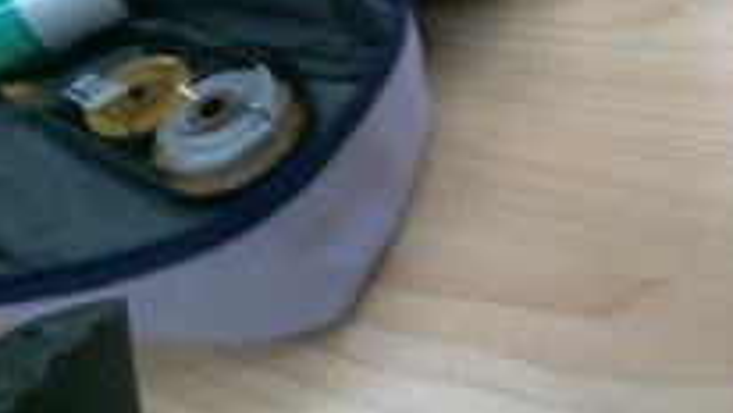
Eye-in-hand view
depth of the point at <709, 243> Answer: around 17.3 cm
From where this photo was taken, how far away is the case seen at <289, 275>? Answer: around 16.6 cm
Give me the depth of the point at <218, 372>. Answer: around 18.4 cm
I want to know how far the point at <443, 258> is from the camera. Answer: around 18.9 cm
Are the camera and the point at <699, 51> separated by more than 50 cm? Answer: no
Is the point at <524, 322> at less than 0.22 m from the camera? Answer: yes
